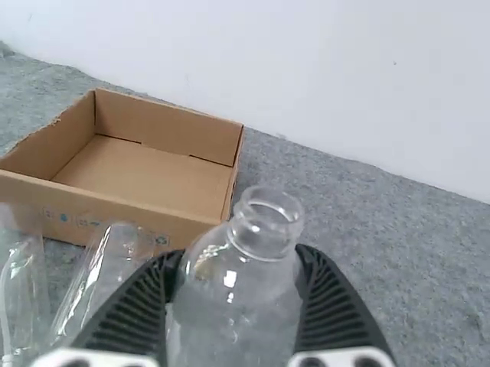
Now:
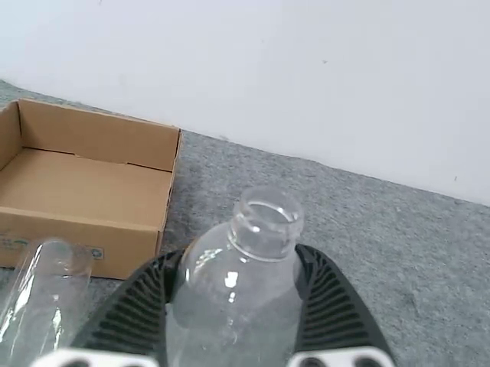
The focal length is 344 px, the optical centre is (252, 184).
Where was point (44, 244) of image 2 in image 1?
[112, 226]
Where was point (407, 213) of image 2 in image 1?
[474, 229]
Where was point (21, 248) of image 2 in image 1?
[92, 229]
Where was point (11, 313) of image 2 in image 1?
[82, 288]
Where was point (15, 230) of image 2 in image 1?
[90, 211]
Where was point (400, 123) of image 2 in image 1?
[473, 131]
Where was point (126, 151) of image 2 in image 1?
[189, 144]
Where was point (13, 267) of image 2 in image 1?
[84, 246]
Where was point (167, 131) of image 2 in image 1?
[230, 126]
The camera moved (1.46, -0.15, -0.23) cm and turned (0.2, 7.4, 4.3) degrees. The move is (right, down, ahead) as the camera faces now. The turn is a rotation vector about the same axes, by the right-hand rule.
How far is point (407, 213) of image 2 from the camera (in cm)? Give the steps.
In image 1: (474, 229)
Lens distortion: small
With the camera's turn undone = (474, 229) rotated by (-0.2, -7.4, -4.3) degrees = (418, 213)
Parallax in x = 418 − 407 = 11 px
Pixels from centre = 418 − 252 = 166 px
Depth = (focal length × move right − pixels from centre × move ahead) ÷ parallax = (344 × 1.46 − 166 × (-0.23)) ÷ 11 = (502.24 − (-38.18)) ÷ 11 = 540.42 ÷ 11 = 49.1 cm
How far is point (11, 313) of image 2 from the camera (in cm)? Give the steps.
In image 1: (82, 288)
Lens distortion: small
With the camera's turn undone = (82, 288) rotated by (-0.2, -7.4, -4.3) degrees = (32, 312)
Parallax in x = 32 − 11 = 21 px
Pixels from centre = 32 − 252 = -220 px
Depth = (focal length × move right − pixels from centre × move ahead) ÷ parallax = (344 × 1.46 − (-220) × (-0.23)) ÷ 21 = (502.24 − 50.6) ÷ 21 = 451.64 ÷ 21 = 21.5 cm
